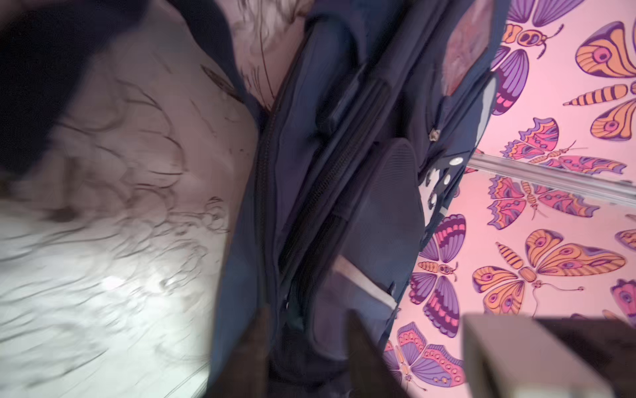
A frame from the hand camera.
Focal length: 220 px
From the camera, how far is the surface at 361,284? [cm] Return JSON.
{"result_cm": 16.9}
In this picture, how far from the camera is the surface at 110,32? [cm] Return JSON.
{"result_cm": 7.4}
How far is the surface at 158,179 from the surface at 210,197? [cm] Return JSON.
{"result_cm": 2.6}
